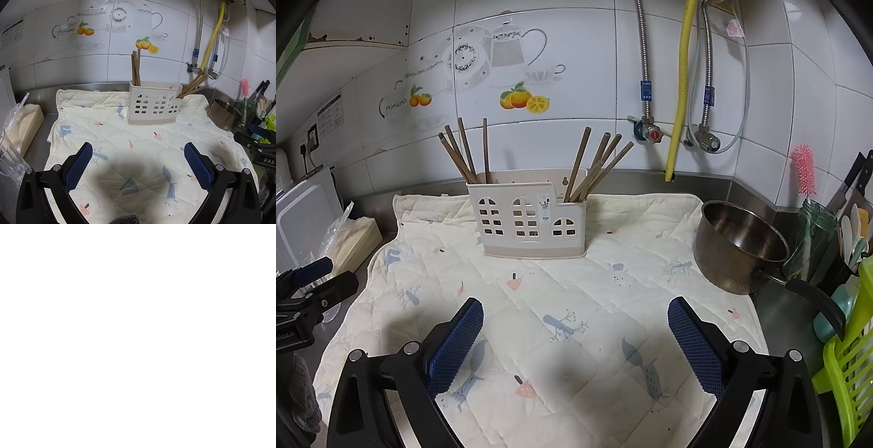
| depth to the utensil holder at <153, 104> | 368 millimetres |
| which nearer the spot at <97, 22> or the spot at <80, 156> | The spot at <80, 156> |
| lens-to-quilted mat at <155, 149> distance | 316 millimetres |
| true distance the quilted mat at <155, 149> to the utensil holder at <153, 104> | 141 millimetres |
